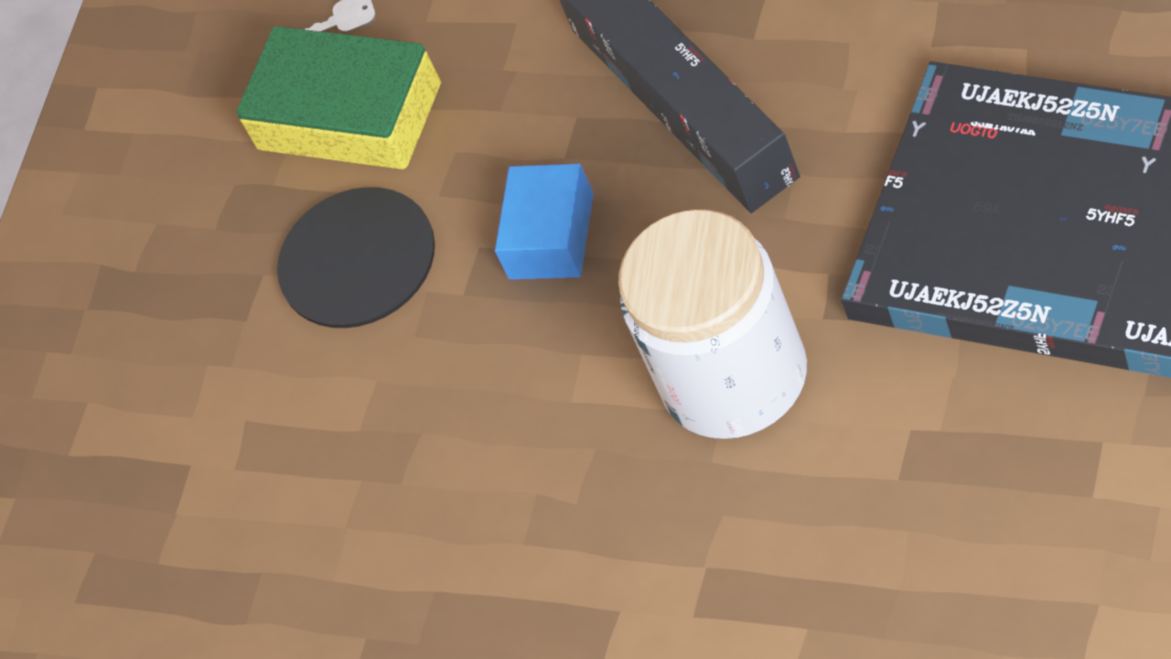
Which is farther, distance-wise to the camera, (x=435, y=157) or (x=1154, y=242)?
(x=435, y=157)

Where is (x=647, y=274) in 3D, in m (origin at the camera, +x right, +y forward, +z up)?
(0.034, 1.886, 0.030)

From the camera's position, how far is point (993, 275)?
1.942 m

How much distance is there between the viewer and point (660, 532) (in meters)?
1.935

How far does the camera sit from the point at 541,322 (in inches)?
79.97

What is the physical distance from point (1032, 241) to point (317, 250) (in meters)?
0.438

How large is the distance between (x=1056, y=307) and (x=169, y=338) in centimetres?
54.0

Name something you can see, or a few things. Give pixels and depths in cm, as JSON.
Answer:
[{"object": "block", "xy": [544, 221], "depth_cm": 202.8}, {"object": "key", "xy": [349, 16], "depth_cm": 218.9}]

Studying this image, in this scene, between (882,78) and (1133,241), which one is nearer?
(1133,241)

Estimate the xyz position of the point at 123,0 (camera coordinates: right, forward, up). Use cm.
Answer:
(-29.9, 224.9, 21.3)

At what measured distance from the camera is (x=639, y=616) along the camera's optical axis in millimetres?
1911

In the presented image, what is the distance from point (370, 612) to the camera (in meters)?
1.956

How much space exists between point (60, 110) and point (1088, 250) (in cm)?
68.1

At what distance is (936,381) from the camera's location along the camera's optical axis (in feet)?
6.370

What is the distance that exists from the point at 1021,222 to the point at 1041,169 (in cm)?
3.7

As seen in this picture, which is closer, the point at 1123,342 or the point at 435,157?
the point at 1123,342

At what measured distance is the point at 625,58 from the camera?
2.059 meters

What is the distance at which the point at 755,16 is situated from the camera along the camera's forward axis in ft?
6.922
